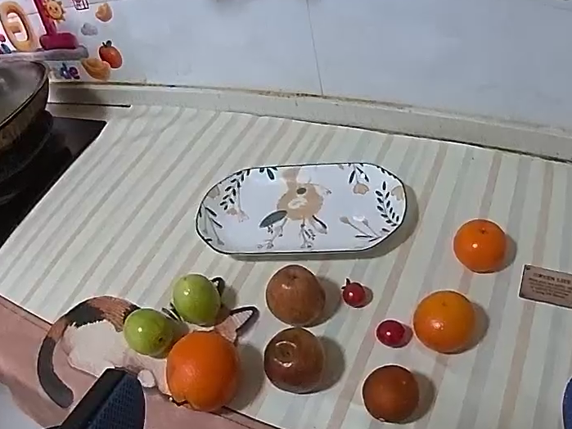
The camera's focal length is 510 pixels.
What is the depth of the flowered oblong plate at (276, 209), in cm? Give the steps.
Real size ≈ 28.1 cm
Edge pixels: (198, 210), (406, 208)
Size in pixels = √((406 − 198)² + (210 − 208)²) = 208 px
Depth = focal length × real size / size in pixels = 510 × 28.1 / 208 = 68.9 cm
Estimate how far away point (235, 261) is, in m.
0.64
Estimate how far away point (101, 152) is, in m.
0.84
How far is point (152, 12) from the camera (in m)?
0.77
